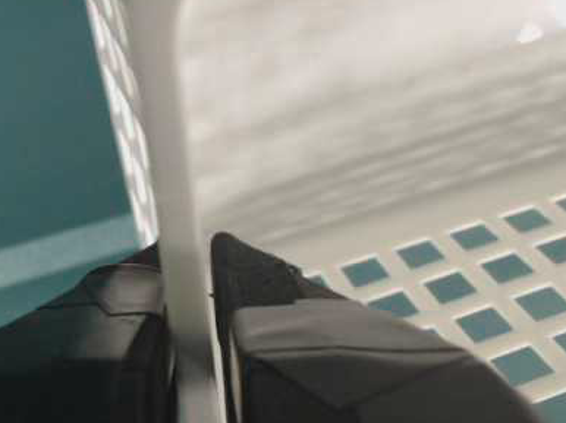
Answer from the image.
- Find the distance between the surface at (37, 40) and the surface at (88, 59).
- 16mm
- i need the depth for the surface at (50, 290)
(A) 288mm
(B) 159mm
- A
- Depth of the surface at (118, 164) from the viewer?
(A) 278mm
(B) 456mm
(C) 750mm
(D) 169mm
- A
- From this vantage point, how far off is the surface at (88, 59)?
(A) 97mm
(B) 158mm
(C) 259mm
- C
- How far does the surface at (118, 164) sit from the surface at (37, 261)?
(A) 39mm
(B) 305mm
(C) 154mm
(D) 78mm
- A
- I'm wondering how far the surface at (50, 290) is from the surface at (106, 111).
(A) 61mm
(B) 28mm
(C) 13mm
(D) 6mm
- A
